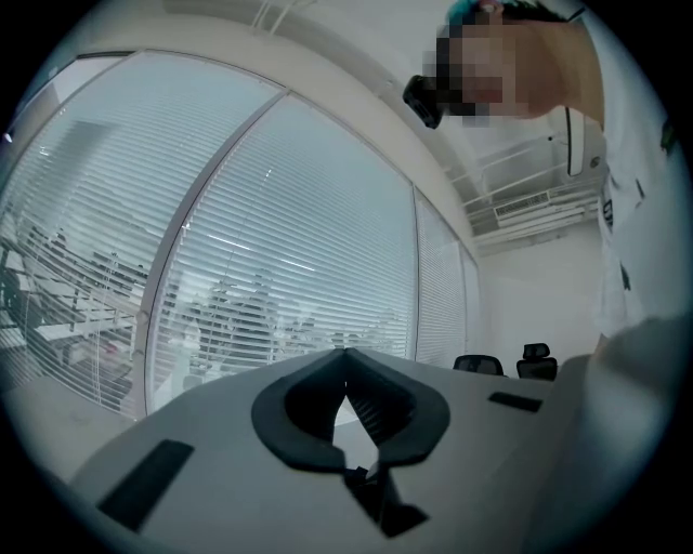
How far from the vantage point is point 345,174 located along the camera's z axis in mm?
743

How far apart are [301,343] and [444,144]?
8.943 ft

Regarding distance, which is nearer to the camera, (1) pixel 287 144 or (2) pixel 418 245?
(1) pixel 287 144

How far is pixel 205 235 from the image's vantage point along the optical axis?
0.367 m

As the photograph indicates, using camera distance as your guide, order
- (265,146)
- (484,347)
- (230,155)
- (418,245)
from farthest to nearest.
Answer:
(484,347), (418,245), (265,146), (230,155)

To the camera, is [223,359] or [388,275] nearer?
[223,359]

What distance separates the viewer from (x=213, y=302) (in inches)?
14.33

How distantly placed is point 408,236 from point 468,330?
1506 mm

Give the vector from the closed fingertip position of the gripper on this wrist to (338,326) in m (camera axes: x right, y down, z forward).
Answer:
(-0.038, 0.135, 0.482)

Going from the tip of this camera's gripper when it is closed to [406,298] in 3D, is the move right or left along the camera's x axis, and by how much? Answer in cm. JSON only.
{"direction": "right", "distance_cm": 32.8}

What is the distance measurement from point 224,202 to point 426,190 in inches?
62.53

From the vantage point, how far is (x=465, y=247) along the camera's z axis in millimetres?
1979

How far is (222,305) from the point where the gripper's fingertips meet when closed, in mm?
435

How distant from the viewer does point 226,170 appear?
16.29 inches

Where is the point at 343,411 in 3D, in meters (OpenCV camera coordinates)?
(-0.010, 0.518, 0.515)

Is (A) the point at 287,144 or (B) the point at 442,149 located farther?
(B) the point at 442,149

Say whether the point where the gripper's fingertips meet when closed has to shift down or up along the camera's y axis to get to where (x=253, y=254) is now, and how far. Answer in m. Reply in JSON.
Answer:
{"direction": "up", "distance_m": 0.117}

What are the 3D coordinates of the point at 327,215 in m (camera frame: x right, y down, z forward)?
(-0.077, -0.244, 0.638)

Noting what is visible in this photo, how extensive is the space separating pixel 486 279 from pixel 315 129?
343.3 cm

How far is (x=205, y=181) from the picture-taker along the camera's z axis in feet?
1.192

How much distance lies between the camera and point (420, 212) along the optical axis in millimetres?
1175

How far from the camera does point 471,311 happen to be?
1.783 m

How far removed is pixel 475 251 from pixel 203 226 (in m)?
3.485

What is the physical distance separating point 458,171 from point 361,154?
215.6cm

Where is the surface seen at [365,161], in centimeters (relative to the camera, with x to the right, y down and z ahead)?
(11.4, -68.9, 86.4)

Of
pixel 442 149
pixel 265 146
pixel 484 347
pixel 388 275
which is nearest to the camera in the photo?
pixel 265 146

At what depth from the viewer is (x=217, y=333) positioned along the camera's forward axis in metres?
0.354
